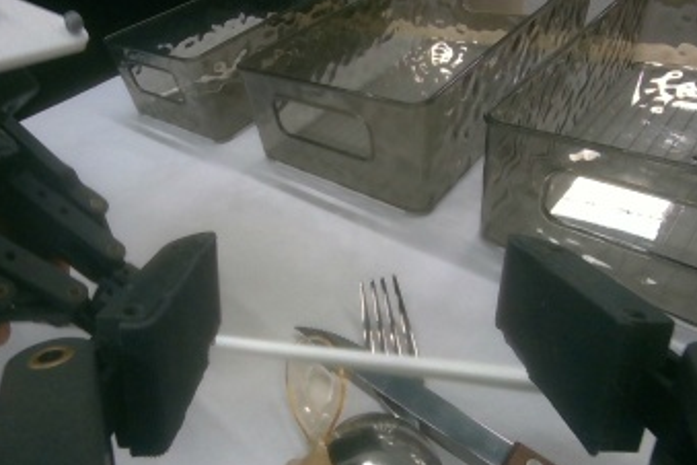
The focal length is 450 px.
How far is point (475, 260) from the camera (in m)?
0.24
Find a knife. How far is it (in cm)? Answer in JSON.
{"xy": [498, 457], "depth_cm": 16.3}
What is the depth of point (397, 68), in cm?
44.1
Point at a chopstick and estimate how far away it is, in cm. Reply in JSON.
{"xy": [504, 377], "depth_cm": 19.2}
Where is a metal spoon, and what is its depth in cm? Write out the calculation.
Location: (377, 447)
Opposite edges: (327, 445), (428, 445)
Span in pixels = 428 - 327 = 101 px
Actual span ≈ 3.9 cm
Distance from the camera = focal length * actual span / span in pixels = 450 * 3.9 / 101 = 17.4 cm
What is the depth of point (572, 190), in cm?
23.4
